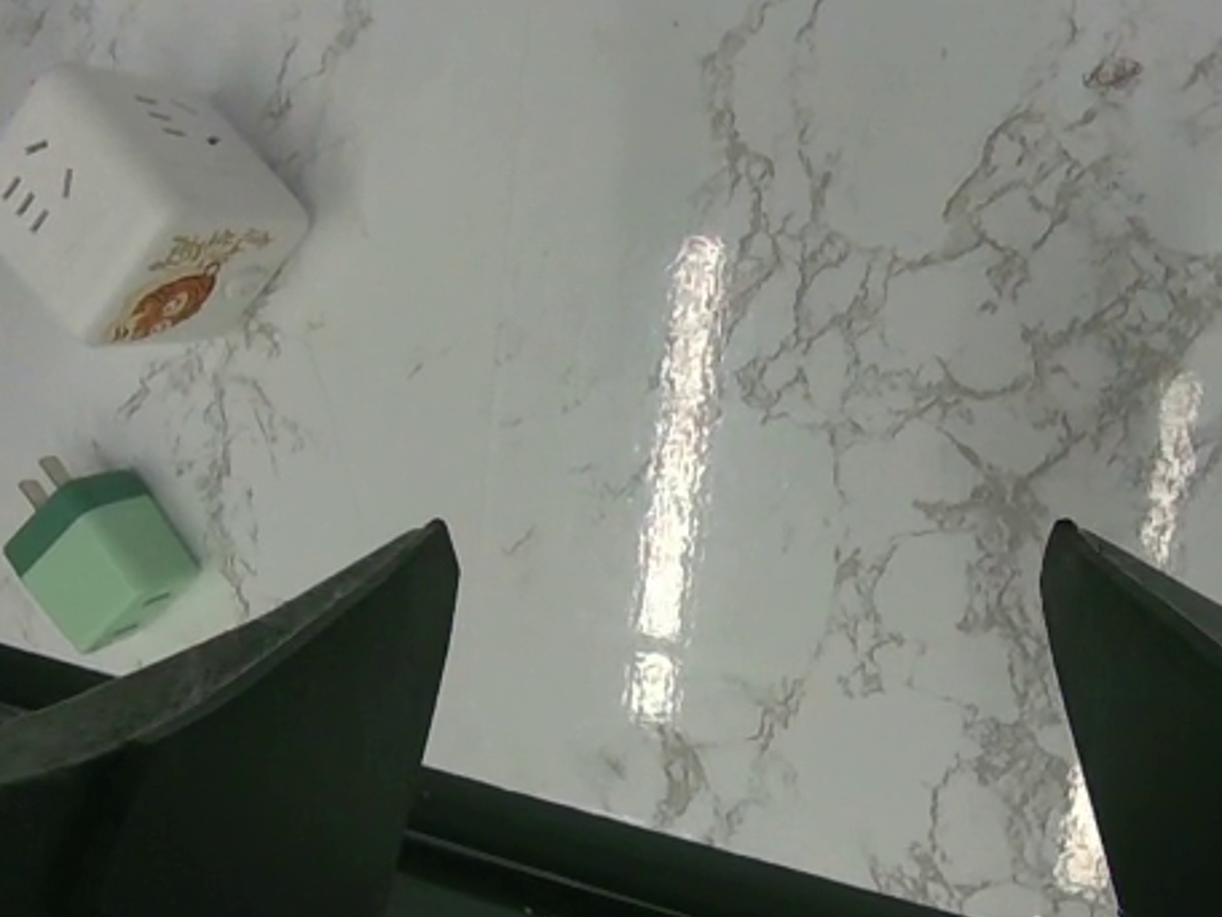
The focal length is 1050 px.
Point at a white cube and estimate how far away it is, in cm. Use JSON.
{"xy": [124, 197], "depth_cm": 27.0}
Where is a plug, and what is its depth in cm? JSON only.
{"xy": [100, 559], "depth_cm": 32.5}
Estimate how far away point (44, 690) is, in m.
0.375
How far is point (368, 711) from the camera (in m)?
0.116
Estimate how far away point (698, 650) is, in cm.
30.2
